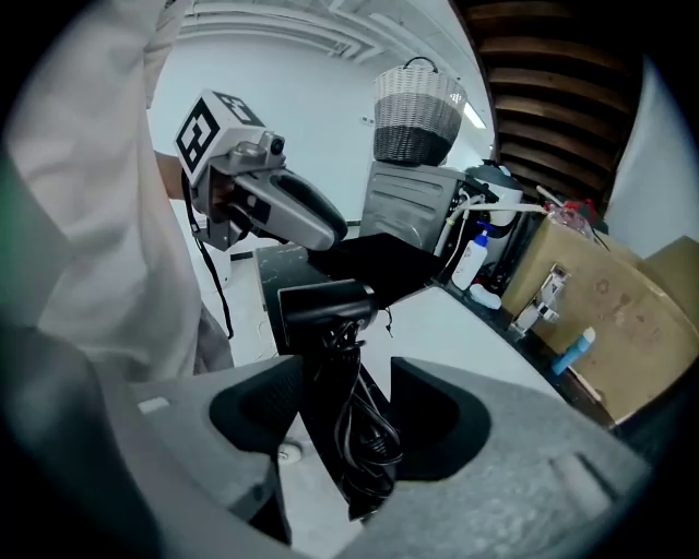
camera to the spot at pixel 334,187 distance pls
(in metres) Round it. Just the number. 2.01
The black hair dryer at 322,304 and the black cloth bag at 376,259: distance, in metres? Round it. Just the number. 0.29
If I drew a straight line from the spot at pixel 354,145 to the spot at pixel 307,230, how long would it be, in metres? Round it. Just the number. 2.33
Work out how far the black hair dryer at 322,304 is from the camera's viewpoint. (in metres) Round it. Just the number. 0.18
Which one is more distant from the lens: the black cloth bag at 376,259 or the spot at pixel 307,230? black cloth bag at 376,259
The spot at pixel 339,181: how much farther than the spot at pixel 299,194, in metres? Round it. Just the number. 1.82
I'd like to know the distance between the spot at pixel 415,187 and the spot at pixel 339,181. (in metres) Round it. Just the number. 1.67
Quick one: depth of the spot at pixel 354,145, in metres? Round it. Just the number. 1.79
